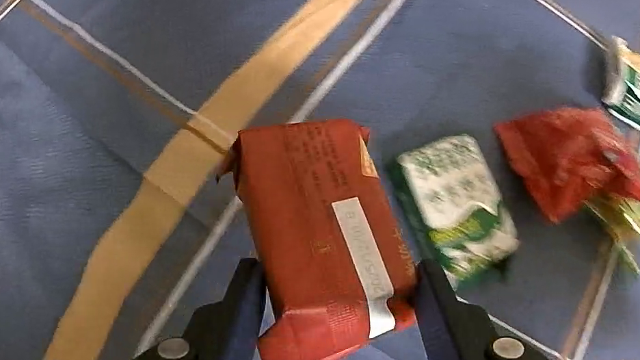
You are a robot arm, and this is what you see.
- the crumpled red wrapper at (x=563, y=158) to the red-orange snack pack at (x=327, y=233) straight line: 14.2 cm
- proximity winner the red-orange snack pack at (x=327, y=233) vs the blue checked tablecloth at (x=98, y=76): the red-orange snack pack
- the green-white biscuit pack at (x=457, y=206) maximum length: 6.6 cm
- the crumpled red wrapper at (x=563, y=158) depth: 19.2 cm
